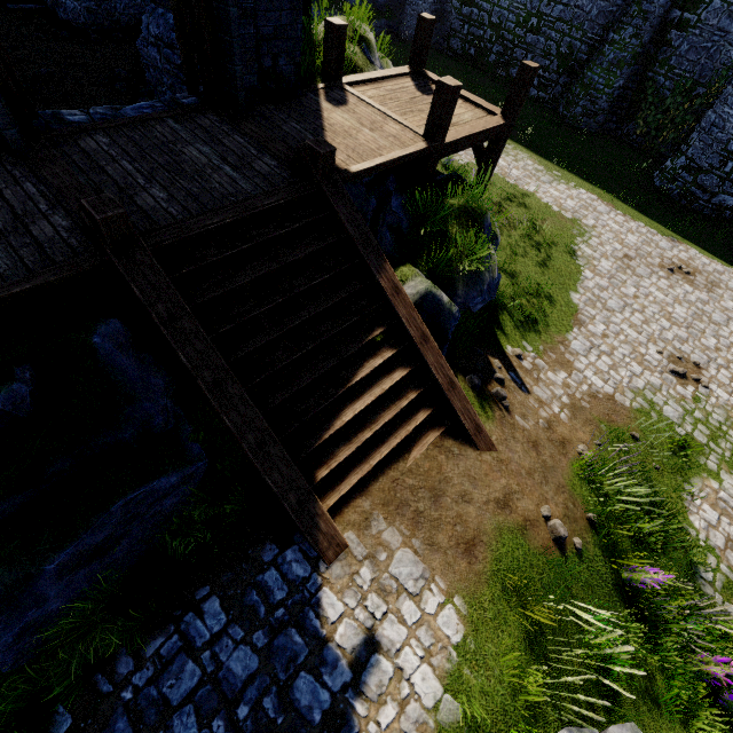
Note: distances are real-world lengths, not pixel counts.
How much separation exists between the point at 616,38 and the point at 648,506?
23.8 m

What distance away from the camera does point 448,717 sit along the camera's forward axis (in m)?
3.98

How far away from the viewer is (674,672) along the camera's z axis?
6.00 m

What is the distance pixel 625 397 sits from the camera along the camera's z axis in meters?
9.66

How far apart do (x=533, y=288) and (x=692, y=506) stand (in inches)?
259

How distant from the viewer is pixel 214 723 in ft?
12.0

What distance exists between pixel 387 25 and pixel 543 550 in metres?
32.9

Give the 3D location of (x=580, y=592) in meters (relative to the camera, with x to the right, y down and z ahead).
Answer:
(3.36, 3.56, 5.77)

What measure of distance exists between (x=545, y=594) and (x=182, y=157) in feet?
26.4

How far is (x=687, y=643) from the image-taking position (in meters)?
6.49

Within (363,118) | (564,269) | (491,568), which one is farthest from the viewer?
(564,269)

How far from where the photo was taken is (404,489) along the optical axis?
5371mm

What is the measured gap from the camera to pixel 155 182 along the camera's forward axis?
5074 mm

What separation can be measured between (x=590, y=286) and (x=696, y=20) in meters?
16.9

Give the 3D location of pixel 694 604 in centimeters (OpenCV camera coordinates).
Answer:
(598, 433, 668)

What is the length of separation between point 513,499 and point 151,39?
11.5m

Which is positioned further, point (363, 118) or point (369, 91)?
point (369, 91)

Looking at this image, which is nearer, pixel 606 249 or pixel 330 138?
pixel 330 138

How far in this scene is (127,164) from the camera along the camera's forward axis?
17.1 ft

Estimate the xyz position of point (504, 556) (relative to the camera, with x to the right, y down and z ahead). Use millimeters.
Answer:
(1980, 2719, 5258)

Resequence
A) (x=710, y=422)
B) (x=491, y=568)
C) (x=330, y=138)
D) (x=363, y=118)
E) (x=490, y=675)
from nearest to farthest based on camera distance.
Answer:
(x=490, y=675) → (x=491, y=568) → (x=330, y=138) → (x=363, y=118) → (x=710, y=422)

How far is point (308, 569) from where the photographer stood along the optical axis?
179 inches
